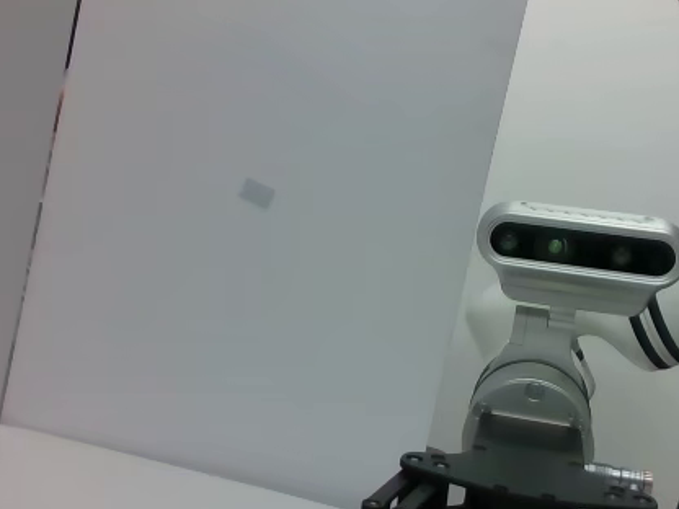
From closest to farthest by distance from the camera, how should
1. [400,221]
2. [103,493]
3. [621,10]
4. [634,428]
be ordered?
1. [103,493]
2. [400,221]
3. [621,10]
4. [634,428]

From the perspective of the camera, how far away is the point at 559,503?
36.8 cm

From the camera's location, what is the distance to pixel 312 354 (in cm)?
92.6

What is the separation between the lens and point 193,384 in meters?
0.946

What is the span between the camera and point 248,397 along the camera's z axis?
936mm

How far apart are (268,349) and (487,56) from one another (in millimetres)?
337

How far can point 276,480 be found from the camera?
927 mm

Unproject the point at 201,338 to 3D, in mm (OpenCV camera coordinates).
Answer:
(-131, 80, 946)

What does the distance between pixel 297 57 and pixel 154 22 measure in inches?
5.69

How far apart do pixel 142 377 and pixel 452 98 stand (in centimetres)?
39.4

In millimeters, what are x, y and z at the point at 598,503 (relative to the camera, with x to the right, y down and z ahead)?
(97, 94, 370)

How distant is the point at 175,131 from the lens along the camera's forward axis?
95.6cm

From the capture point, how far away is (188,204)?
3.123 feet

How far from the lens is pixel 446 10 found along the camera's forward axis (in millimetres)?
914

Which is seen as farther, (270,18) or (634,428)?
(634,428)

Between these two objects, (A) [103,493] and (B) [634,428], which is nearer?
(A) [103,493]

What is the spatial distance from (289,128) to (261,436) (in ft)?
0.956

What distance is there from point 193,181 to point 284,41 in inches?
6.18

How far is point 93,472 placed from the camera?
2.849ft

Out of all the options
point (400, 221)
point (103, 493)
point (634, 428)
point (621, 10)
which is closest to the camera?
point (103, 493)

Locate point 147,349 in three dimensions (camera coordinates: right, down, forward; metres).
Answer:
(-0.184, 0.092, 0.955)

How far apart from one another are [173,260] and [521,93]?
1053 millimetres

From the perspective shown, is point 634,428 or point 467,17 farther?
point 634,428
